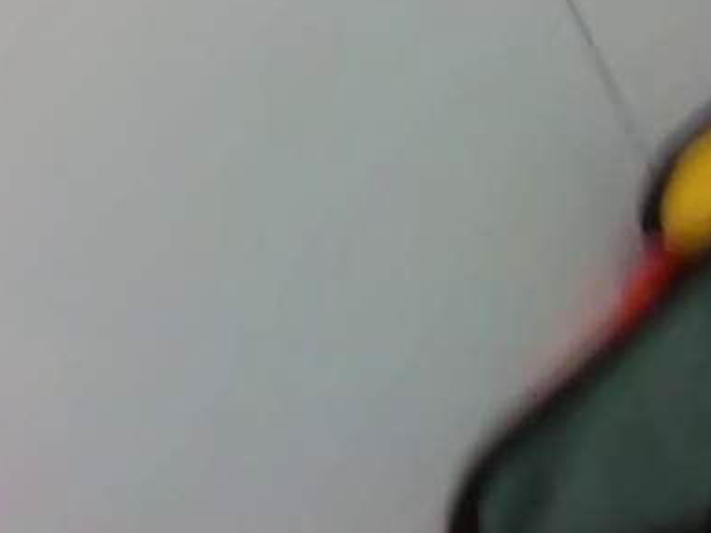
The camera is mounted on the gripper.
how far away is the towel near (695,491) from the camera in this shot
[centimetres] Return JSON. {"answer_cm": 29.0}
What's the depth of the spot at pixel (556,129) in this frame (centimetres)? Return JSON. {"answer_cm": 34.1}
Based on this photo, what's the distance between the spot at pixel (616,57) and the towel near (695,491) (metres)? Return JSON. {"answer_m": 0.147}
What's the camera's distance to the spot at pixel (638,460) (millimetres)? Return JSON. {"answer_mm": 297}
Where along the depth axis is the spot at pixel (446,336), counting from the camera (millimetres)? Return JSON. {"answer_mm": 308}
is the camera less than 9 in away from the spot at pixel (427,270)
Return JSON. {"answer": false}
